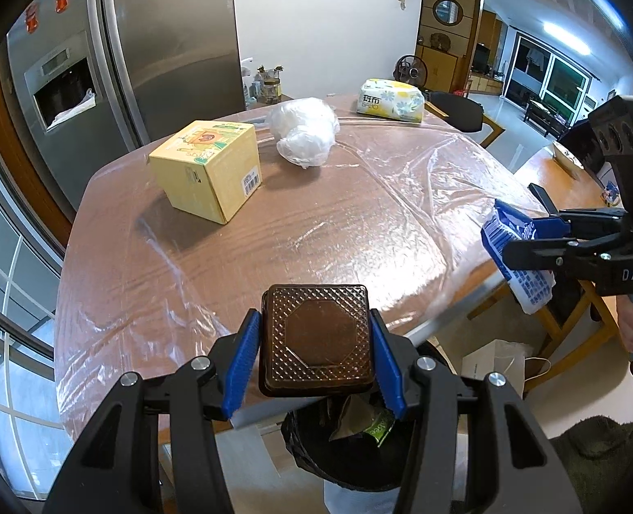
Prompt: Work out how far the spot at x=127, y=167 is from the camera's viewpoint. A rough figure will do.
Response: roughly 31 centimeters

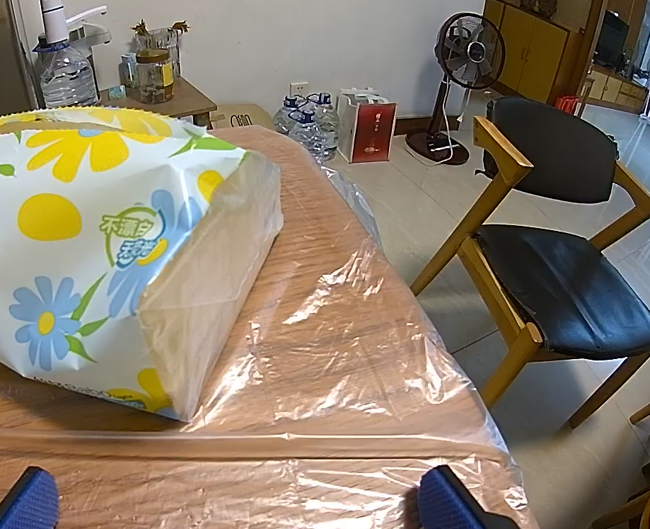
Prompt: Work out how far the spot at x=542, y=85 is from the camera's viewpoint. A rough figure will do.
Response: roughly 301 centimeters

